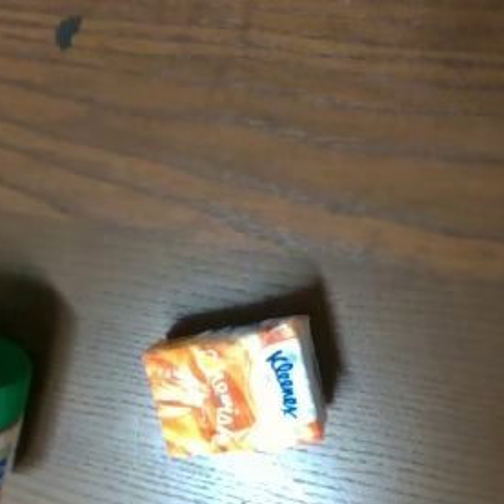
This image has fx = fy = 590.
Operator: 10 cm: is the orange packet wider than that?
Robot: no
